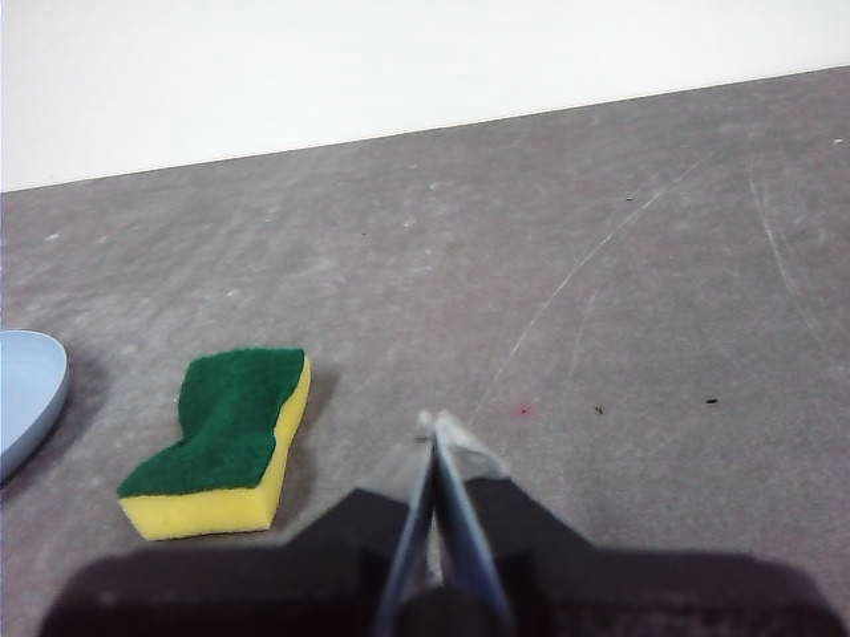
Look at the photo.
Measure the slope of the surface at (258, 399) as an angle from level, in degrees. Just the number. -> 35
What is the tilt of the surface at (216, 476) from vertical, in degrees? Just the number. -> 82
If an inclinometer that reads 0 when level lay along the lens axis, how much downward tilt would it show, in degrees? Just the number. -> 33
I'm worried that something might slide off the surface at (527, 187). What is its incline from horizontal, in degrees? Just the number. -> 0
